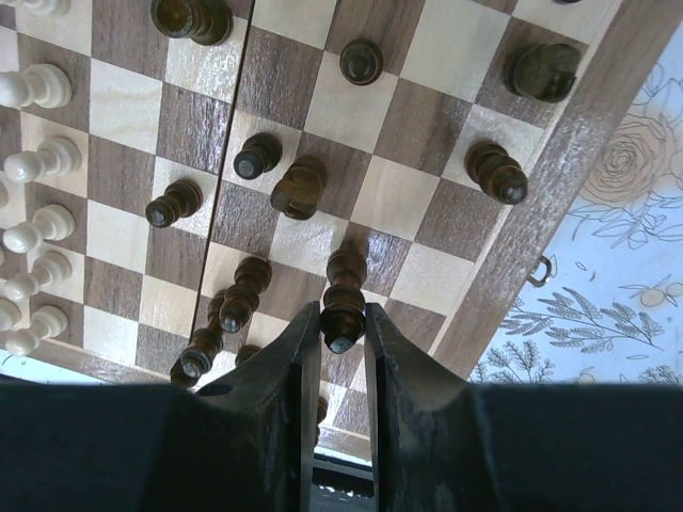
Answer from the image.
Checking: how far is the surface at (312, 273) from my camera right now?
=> 196 millimeters
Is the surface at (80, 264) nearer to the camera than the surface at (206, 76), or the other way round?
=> The surface at (206, 76)
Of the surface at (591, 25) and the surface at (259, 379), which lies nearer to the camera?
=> The surface at (259, 379)
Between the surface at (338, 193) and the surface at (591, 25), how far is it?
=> 109 millimeters
